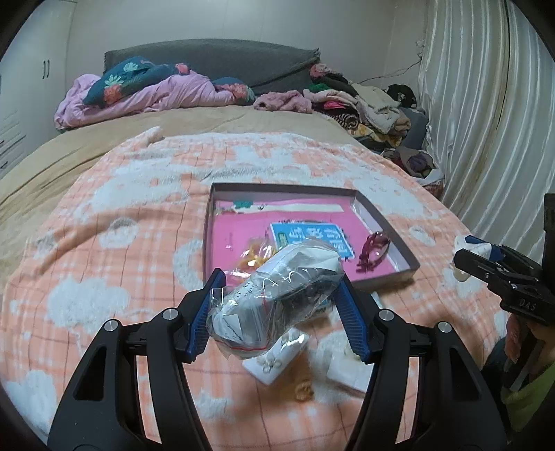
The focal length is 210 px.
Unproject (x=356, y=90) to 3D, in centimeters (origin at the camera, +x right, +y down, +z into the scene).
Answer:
(73.8, -122.2, 163.0)

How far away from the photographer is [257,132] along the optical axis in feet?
2.692

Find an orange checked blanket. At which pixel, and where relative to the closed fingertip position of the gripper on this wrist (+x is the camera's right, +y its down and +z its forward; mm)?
[104, 243], offset (-268, 0, 121)

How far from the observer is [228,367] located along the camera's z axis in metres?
0.170

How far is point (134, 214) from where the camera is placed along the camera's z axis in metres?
0.292

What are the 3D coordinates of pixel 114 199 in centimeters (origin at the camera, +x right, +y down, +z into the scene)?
(-32.7, -4.4, 33.8)

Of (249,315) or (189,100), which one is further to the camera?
(189,100)

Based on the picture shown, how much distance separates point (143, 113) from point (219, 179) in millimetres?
1094

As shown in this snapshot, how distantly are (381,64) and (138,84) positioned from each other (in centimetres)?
243.9

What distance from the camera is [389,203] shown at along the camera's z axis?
0.492 m

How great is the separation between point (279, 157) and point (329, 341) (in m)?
0.514

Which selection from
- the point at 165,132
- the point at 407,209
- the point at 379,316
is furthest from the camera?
the point at 165,132

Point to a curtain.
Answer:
(486,121)

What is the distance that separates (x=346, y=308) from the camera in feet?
0.290

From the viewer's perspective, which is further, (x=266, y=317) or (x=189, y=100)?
(x=189, y=100)

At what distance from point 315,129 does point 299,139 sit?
0.984ft

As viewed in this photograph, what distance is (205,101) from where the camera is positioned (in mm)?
1197

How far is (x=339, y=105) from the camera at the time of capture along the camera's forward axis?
4.812 ft

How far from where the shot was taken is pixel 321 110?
1.611m
